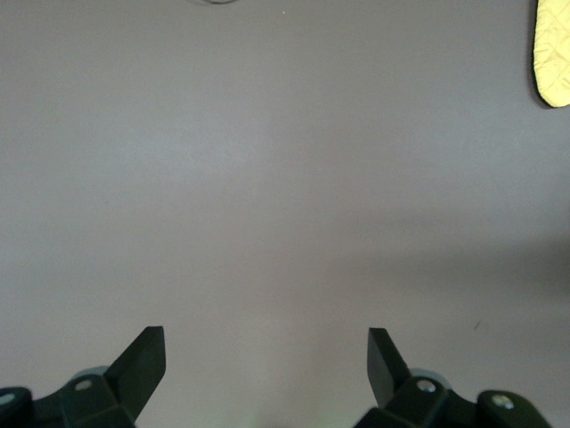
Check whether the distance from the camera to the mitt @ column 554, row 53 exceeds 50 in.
No
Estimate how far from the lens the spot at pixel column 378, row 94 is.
24.2 in
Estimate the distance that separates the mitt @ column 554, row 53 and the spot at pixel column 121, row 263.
34.1 in
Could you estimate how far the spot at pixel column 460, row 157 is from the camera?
24.4 in
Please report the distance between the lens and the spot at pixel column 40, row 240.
27.0 in
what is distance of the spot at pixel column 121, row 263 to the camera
26.8 in
